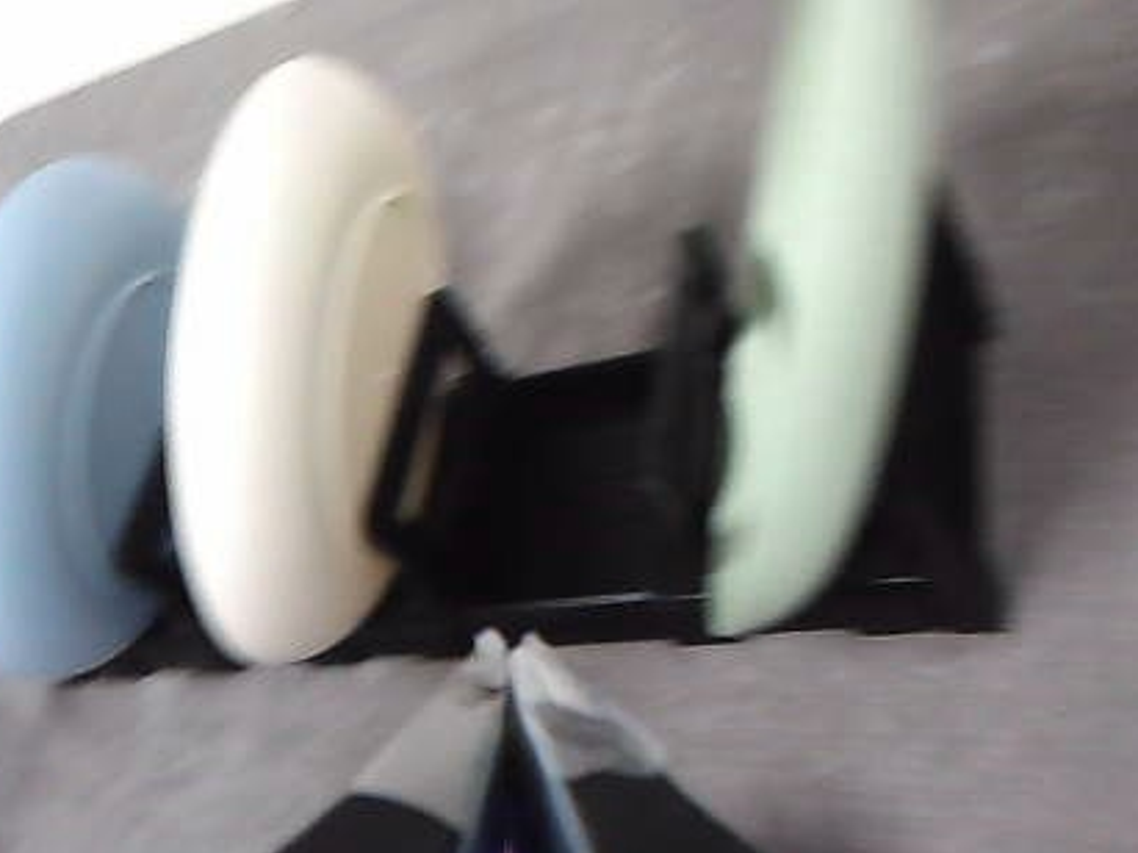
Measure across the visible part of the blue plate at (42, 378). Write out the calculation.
True span ≈ 18.1 cm
Opposite edges: (29, 674), (59, 162)
Span in pixels = sqrt((59 - 29)^2 + (674 - 162)^2) = 513 px
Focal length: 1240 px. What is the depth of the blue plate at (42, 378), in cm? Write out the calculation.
Distance from the camera = focal length * true span / span in pixels = 1240 * 18.1 / 513 = 43.8 cm
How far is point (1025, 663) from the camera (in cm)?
33.8
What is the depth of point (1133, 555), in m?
0.339
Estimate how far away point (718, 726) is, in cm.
37.5
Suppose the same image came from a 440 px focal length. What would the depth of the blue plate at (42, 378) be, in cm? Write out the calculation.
Distance from the camera = focal length * true span / span in pixels = 440 * 18.1 / 513 = 15.5 cm
